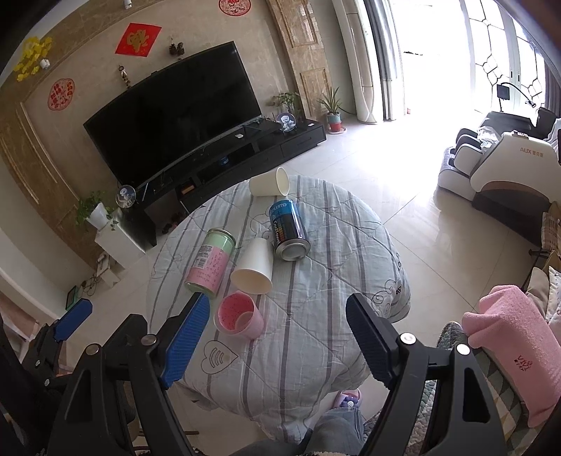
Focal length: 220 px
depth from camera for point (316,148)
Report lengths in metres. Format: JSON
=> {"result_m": 2.072}
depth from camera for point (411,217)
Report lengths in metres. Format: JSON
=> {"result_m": 1.240}
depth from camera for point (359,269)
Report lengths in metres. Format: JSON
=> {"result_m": 0.359}
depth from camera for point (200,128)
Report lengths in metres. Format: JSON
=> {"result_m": 1.614}
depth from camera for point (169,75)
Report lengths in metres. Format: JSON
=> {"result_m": 1.182}
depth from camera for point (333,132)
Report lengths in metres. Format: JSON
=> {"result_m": 2.237}
